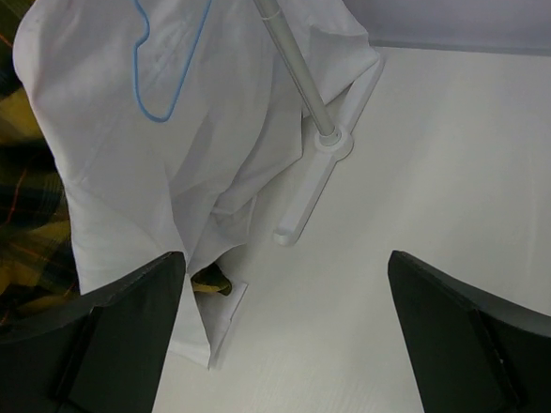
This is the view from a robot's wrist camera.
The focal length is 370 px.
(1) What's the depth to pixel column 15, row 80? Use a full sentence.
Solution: The camera sees pixel column 15, row 80 at a depth of 377mm.
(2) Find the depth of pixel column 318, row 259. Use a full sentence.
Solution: The distance between the lens and pixel column 318, row 259 is 520mm.
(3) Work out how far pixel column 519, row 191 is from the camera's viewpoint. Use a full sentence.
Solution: The range from the camera to pixel column 519, row 191 is 455mm.
